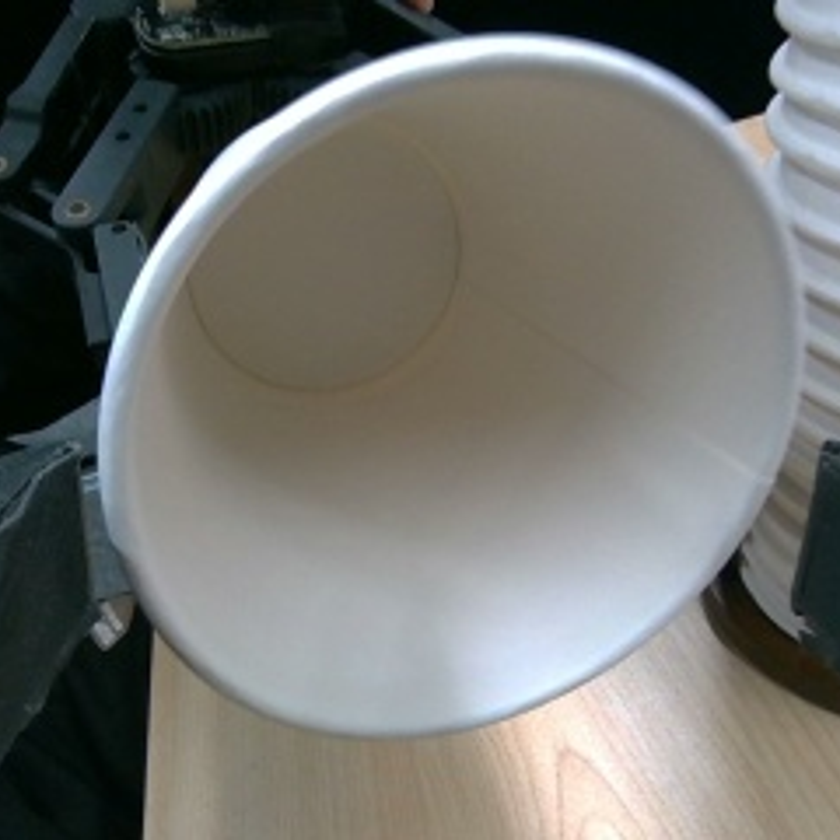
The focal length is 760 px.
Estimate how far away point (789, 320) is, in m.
0.088
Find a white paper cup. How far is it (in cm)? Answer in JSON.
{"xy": [414, 540], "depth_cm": 12.9}
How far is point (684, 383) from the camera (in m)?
0.107
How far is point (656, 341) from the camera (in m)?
0.109
